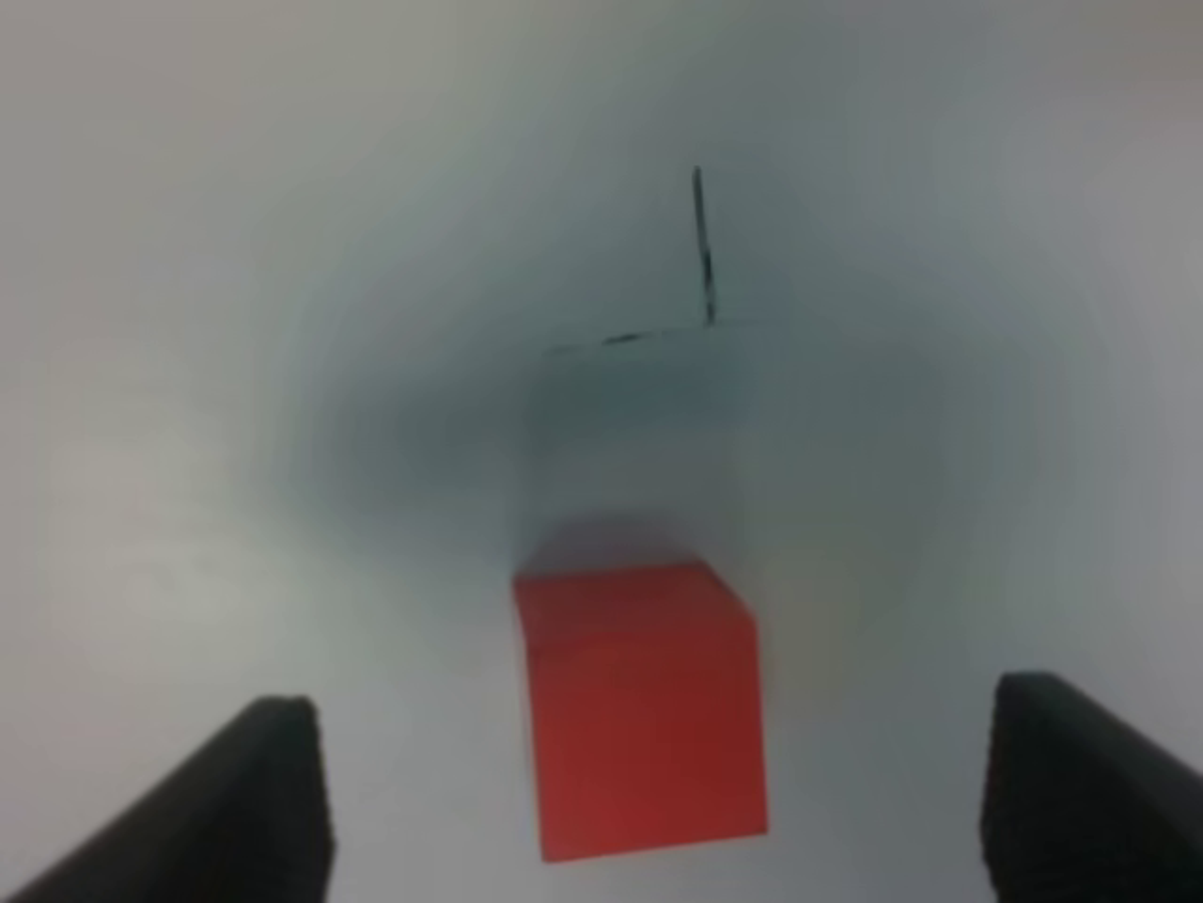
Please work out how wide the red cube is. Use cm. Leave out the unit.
4.0

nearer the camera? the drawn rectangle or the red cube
red cube

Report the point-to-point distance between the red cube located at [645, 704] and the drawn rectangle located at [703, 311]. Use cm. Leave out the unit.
7.9

